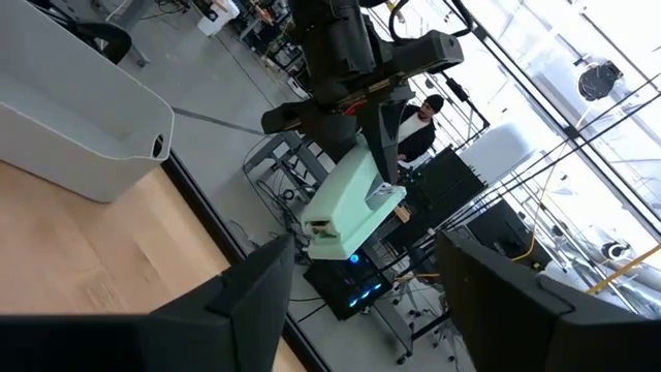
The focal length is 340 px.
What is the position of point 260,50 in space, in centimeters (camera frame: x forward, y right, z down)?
(434.9, -94.2, -180.8)

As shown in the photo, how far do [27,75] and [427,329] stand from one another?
11.674ft

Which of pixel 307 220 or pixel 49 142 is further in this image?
pixel 49 142

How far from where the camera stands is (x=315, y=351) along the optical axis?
44.5 centimetres

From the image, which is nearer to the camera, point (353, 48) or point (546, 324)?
point (546, 324)

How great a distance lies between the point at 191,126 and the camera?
2.606 m

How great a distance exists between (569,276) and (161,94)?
4415mm

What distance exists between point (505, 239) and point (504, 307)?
3.021 m

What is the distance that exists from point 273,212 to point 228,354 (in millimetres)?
2753

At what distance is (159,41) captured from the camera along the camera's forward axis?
3204 mm

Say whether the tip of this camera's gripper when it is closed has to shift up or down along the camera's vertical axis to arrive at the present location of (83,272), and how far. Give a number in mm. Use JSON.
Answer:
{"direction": "down", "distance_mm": 54}

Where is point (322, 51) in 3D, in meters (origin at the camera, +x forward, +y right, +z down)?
(0.266, -0.008, -0.109)

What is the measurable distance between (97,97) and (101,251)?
19.8cm

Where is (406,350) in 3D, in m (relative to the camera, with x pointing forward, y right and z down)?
(2.991, 0.667, 1.471)

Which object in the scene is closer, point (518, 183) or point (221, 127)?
point (221, 127)

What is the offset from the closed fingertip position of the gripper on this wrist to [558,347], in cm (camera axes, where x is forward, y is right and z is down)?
(-5.3, 2.8, 0.9)

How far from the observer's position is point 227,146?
2.912 m

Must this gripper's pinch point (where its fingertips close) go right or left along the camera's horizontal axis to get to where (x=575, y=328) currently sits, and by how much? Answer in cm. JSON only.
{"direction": "right", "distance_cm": 2.9}

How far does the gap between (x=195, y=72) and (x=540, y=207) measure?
156.21 inches

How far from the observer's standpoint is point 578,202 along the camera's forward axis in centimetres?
354.6

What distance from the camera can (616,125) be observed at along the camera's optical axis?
329.9 cm

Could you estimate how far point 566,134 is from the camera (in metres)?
3.435

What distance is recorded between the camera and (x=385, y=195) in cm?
27.9

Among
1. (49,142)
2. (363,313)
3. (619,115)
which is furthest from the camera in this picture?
(619,115)

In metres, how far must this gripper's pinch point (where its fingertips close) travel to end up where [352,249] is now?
0.127

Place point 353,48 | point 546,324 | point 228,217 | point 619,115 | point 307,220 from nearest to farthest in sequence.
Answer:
point 546,324 < point 307,220 < point 353,48 < point 228,217 < point 619,115

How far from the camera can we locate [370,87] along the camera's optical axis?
266mm
